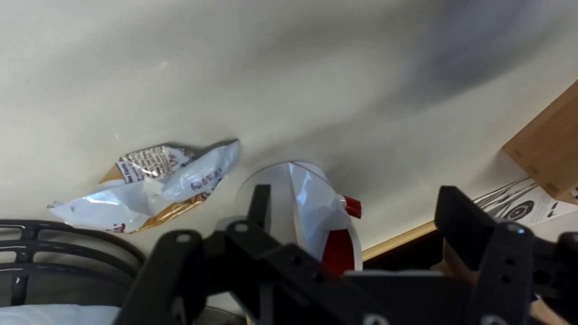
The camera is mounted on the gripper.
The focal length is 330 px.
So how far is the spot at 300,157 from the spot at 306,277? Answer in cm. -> 15.3 cm.
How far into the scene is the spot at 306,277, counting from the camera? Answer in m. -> 0.085 m.
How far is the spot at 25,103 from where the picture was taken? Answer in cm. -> 15.2 cm.
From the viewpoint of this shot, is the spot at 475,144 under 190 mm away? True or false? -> False.
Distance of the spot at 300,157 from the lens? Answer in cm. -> 23.4 cm.
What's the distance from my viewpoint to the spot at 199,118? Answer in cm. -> 18.5 cm.
